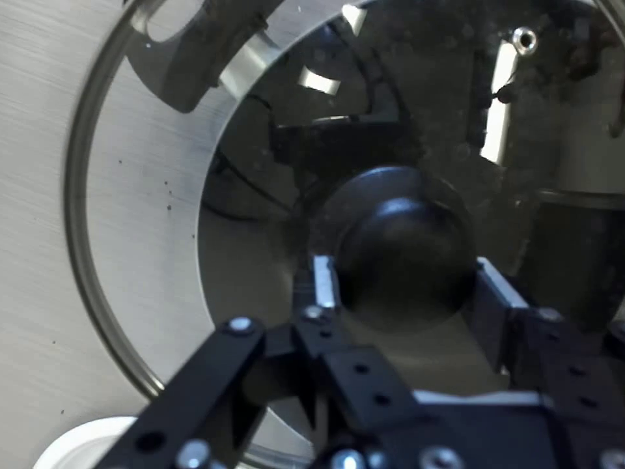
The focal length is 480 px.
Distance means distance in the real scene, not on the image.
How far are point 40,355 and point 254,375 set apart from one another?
1.163ft

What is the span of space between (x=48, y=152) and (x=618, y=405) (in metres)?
0.375

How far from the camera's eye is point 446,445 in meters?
0.076

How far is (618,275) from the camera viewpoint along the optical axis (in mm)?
216

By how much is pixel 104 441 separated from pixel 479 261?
1.163 ft

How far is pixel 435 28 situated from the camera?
19.0cm

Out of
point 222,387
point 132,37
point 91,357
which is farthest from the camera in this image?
point 91,357

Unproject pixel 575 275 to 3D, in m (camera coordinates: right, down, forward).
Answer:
(0.118, 0.018, 0.215)

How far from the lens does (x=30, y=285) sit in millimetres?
377

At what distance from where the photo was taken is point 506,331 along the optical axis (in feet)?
0.439

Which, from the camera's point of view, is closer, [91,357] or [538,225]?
[538,225]

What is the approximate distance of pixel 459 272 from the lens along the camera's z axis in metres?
0.158

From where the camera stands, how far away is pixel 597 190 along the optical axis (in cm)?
20.7

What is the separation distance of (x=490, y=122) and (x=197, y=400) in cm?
16.2

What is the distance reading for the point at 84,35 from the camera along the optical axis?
0.330 meters

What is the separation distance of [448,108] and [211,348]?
0.462 ft

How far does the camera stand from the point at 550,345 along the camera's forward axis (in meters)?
0.109

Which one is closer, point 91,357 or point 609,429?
point 609,429

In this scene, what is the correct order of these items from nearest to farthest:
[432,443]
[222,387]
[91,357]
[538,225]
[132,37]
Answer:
[432,443]
[222,387]
[132,37]
[538,225]
[91,357]

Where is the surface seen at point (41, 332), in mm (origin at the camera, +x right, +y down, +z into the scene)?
(-219, 79, 386)

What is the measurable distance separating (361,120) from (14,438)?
1.360 feet

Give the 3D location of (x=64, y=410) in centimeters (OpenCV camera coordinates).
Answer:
(-20.8, 14.8, 39.9)

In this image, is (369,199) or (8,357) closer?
(369,199)
